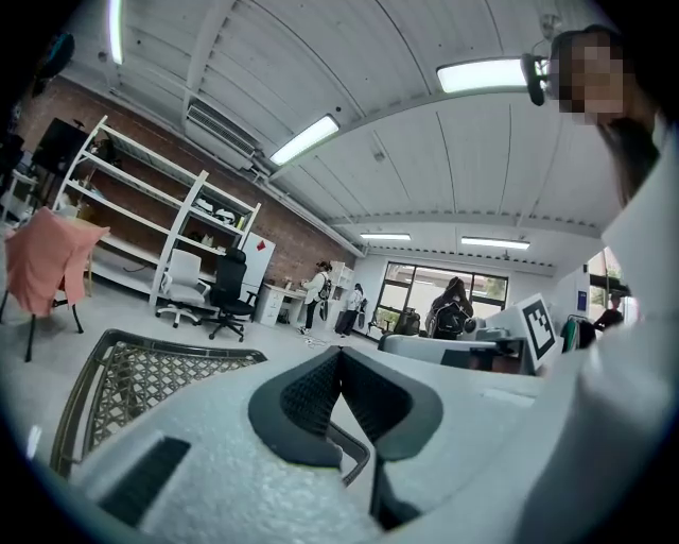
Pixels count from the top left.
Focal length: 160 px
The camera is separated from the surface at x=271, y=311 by 290.0 cm.
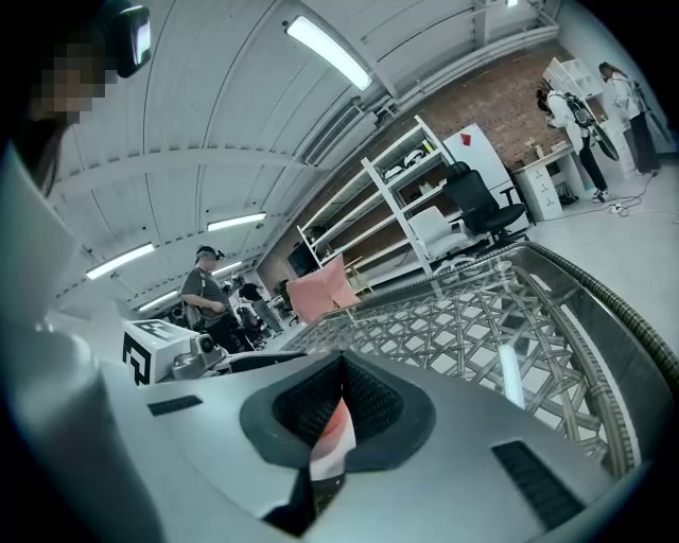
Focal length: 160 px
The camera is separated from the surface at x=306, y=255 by 399.3 cm.
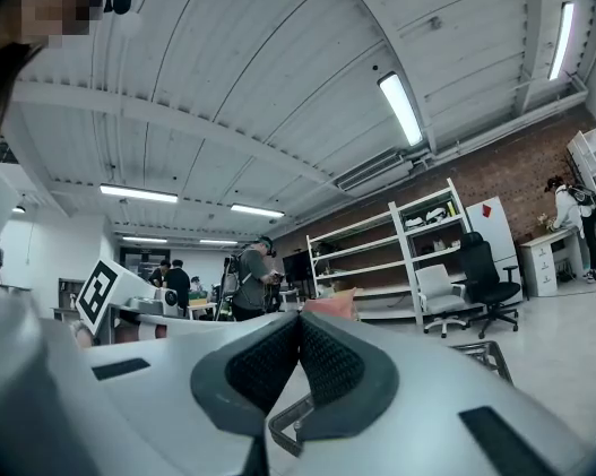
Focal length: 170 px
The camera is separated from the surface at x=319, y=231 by 444.6 cm.
